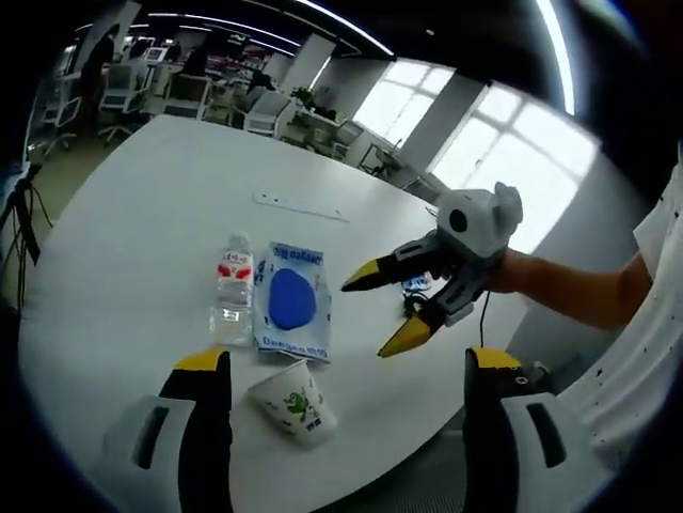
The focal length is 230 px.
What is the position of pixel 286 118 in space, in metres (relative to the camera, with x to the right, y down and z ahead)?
(-0.833, -1.842, 2.565)

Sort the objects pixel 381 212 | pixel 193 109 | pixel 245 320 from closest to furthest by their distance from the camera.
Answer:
pixel 245 320, pixel 381 212, pixel 193 109

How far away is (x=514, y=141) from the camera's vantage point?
6.073 ft

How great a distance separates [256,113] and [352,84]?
11.931 ft

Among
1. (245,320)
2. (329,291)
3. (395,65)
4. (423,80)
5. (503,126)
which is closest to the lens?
(245,320)

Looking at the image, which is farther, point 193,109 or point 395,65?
point 395,65

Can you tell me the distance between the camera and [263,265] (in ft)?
1.145

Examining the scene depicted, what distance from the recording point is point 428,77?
9.104 feet

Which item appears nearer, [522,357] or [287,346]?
[287,346]

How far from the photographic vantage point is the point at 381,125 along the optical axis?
11.782ft

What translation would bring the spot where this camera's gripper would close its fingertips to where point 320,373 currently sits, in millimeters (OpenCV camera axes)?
(-35, 111, 149)

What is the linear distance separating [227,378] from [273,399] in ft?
0.396

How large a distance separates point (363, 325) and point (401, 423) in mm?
186

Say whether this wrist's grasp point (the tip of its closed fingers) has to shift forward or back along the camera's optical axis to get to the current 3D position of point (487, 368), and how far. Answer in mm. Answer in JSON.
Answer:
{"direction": "back", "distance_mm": 49}

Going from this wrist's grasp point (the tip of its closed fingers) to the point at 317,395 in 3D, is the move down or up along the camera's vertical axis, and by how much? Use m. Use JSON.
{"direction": "down", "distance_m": 0.093}

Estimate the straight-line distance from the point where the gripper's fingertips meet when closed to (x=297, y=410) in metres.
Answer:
0.119

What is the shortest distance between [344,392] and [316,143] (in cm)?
329.6

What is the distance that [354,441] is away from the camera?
21.3cm

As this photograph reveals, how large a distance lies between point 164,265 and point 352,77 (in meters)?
5.966

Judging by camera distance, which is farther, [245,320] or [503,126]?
[503,126]

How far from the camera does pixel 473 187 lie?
7.673ft

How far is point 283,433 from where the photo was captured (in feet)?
0.606

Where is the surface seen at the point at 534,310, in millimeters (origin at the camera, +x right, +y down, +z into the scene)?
(1844, 556, 1607)

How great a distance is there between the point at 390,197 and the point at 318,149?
2153 millimetres

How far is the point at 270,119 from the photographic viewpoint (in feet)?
6.923

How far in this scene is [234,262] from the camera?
0.865ft

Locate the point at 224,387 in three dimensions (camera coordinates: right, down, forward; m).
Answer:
(-0.054, 0.058, 0.075)
